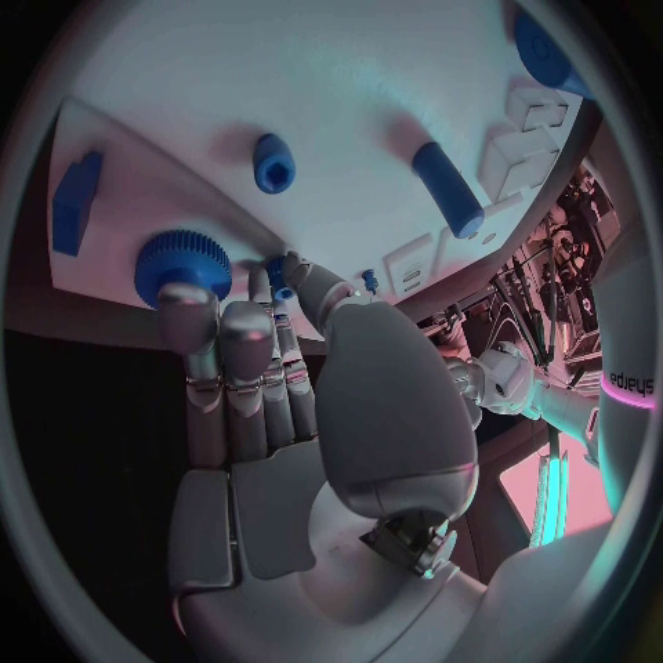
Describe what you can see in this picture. A grey robotic hand reaches toward a pale board that has several blue parts on it, including a toothed gear and some cylindrical pieces. White slotted and square fixtures sit along the board's right side. In the background there is another white robotic arm, some cluttered equipment and a glowing teal light.
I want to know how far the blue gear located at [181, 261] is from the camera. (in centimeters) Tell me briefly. Maybe 7.7 centimeters.
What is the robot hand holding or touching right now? It seems to be gripping a small blue part.
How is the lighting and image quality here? The image has strong fisheye distortion with dark edges, and the lighting is dim with pink and teal tints.
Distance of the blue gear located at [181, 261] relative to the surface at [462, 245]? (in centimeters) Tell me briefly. Somewhere around 26.1 centimeters.
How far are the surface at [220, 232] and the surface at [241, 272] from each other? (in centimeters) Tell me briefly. Straight line: 3.6 centimeters.
